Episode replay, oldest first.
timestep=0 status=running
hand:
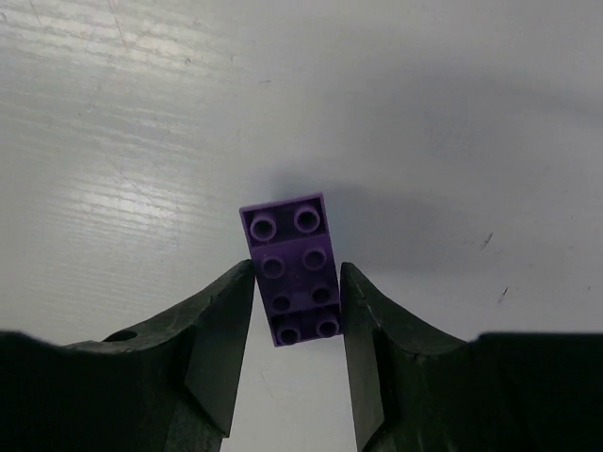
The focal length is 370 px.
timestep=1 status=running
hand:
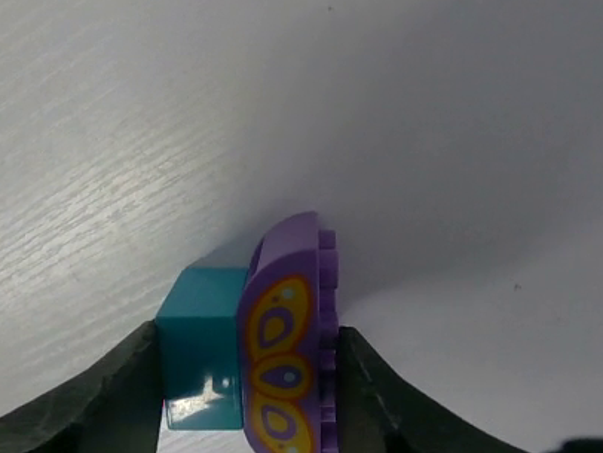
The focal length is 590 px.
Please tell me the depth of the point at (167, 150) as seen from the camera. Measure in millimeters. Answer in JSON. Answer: {"result_mm": 144}
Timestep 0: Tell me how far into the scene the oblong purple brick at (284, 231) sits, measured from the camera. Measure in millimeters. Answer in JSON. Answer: {"result_mm": 140}
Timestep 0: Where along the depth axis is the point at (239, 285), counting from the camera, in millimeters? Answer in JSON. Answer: {"result_mm": 123}
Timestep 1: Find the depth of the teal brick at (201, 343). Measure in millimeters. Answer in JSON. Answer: {"result_mm": 131}
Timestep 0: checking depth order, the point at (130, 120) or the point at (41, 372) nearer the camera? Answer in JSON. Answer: {"result": "point at (41, 372)"}
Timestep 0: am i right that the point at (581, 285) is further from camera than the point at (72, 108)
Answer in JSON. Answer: {"result": true}
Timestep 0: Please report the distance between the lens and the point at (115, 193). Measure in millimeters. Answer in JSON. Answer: {"result_mm": 163}
